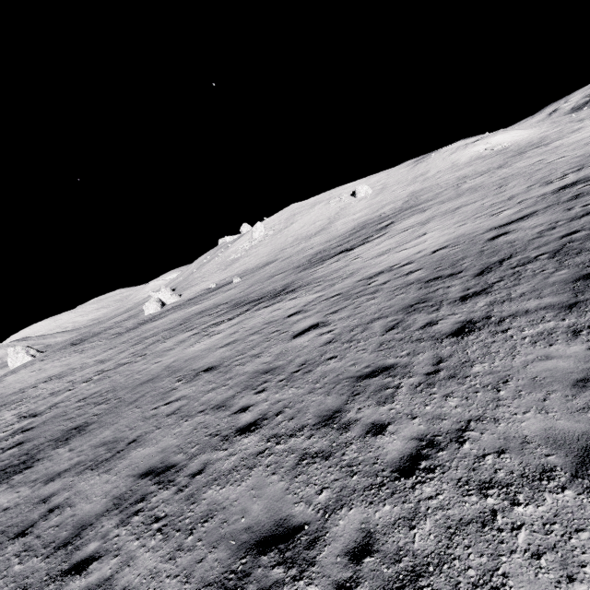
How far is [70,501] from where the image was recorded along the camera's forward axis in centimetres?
750

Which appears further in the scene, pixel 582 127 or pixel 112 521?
pixel 582 127

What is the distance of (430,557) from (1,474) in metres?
15.4

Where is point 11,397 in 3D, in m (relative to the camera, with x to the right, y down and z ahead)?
(-25.58, 9.28, 26.62)

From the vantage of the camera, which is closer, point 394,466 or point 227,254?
point 394,466

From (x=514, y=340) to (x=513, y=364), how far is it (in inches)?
34.7

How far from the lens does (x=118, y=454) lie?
8.79 meters

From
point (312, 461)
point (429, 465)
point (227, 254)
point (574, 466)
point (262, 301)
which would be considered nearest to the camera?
point (574, 466)

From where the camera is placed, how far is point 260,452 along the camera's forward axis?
246 inches

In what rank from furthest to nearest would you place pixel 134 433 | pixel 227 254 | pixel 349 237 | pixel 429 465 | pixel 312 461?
pixel 227 254, pixel 349 237, pixel 134 433, pixel 312 461, pixel 429 465

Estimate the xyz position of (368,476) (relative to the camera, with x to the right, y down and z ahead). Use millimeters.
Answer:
(1151, 2845, 4633)

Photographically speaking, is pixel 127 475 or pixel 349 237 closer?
pixel 127 475

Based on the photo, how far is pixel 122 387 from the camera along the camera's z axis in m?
15.7

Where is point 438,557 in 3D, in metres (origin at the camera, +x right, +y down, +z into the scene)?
(1.60, 2.93, 3.30)

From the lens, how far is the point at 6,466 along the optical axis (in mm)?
11820

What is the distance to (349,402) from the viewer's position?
21.6 feet

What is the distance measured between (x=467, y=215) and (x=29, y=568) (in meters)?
24.8

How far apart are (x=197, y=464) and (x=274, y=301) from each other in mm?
13432

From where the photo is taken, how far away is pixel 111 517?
6246mm

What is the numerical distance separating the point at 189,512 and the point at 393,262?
48.6ft

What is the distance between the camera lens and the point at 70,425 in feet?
43.9

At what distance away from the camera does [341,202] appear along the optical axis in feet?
198

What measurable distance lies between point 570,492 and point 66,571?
804 cm
